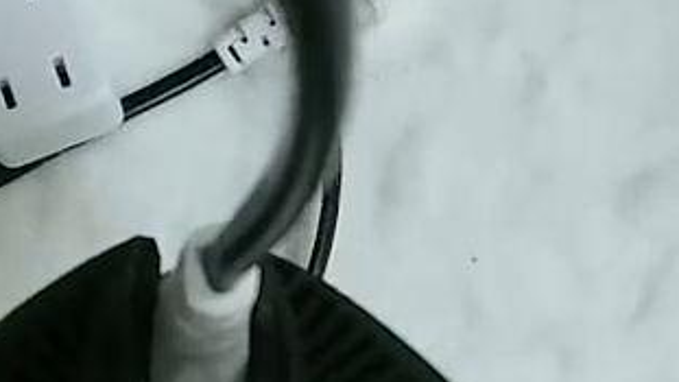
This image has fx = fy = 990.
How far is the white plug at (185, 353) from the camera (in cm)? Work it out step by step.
Real size ~ 1.3 cm
Edges: (151, 349), (248, 363)
Apparent size = sqrt((248 - 151)**2 + (363 - 349)**2) = 98 px
Distance from the camera = focal length * real size / apparent size = 990 * 1.3 / 98 = 13.1 cm
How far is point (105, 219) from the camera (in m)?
0.218
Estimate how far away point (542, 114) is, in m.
0.224
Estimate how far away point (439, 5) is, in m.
0.231
